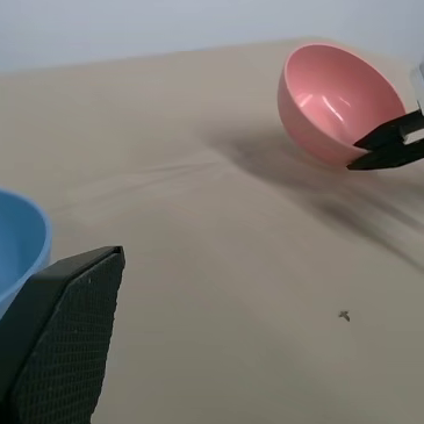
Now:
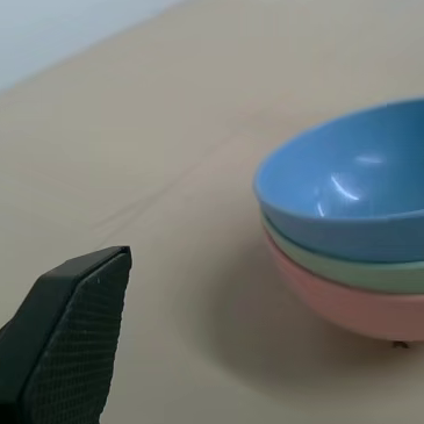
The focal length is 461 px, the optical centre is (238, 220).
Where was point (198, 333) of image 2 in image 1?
[188, 271]
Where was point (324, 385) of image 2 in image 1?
[270, 334]
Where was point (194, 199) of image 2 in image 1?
[227, 184]
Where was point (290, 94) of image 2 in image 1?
hidden
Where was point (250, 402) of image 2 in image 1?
[208, 326]
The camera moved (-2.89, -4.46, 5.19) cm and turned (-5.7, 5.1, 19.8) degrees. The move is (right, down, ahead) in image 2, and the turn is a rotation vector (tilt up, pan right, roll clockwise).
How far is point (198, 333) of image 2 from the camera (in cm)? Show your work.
Match in image 1: (188, 271)
Lens distortion: small
Without the rotation = (188, 271) rotated by (5.7, -5.1, -19.8) degrees = (160, 247)
Shift in y = 247 - 333 = -86 px
Pixels from centre = 247 - 220 = 27 px
Depth = (focal length * move down - pixels from centre * move ahead) / shift = (461 * (-4.46) - 27 * 5.19) / (-86) = (-2056.06 - 140.13) / (-86) = -2196.19 / (-86) = 25.5 cm
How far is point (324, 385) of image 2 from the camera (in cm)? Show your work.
Match in image 1: (270, 334)
Lens distortion: small
Without the rotation = (270, 334) rotated by (5.7, -5.1, -19.8) degrees = (258, 277)
Shift in y = 277 - 385 = -108 px
Pixels from centre = 277 - 220 = 57 px
Depth = (focal length * move down - pixels from centre * move ahead) / shift = (461 * (-4.46) - 57 * 5.19) / (-108) = (-2056.06 - 295.83) / (-108) = -2351.89 / (-108) = 21.8 cm
